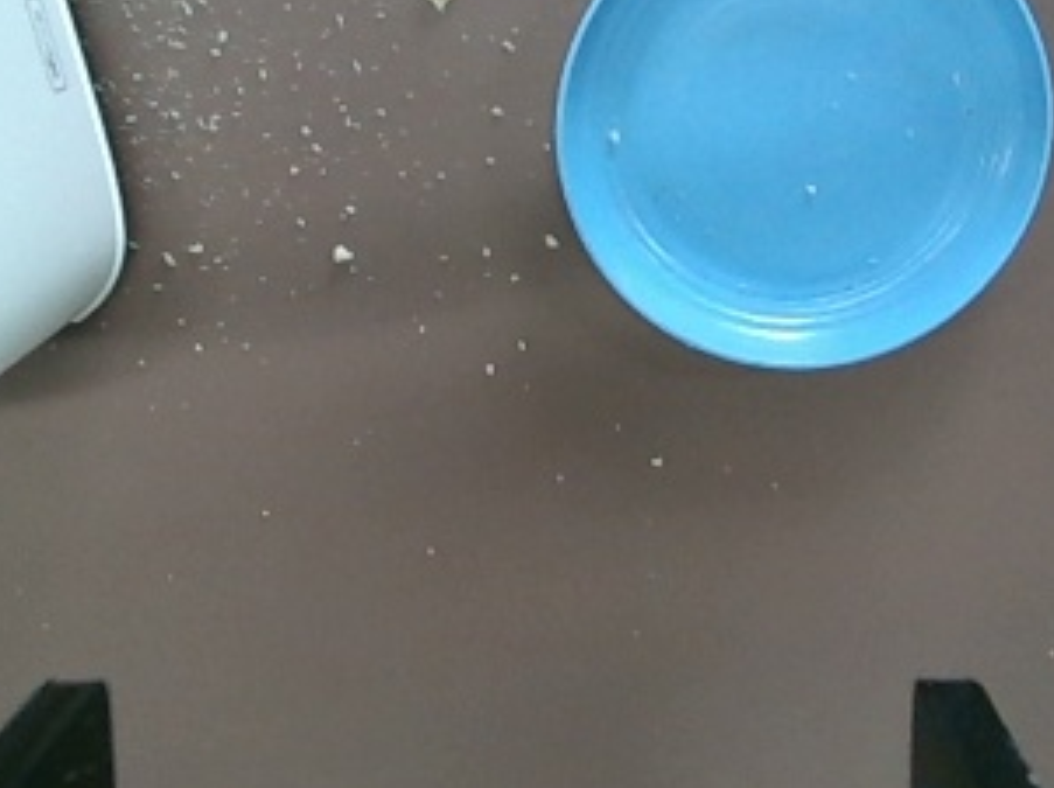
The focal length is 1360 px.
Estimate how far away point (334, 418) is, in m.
0.593
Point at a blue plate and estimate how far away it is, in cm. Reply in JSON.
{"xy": [807, 78], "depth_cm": 55.3}
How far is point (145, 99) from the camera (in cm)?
56.2
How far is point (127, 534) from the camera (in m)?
0.606
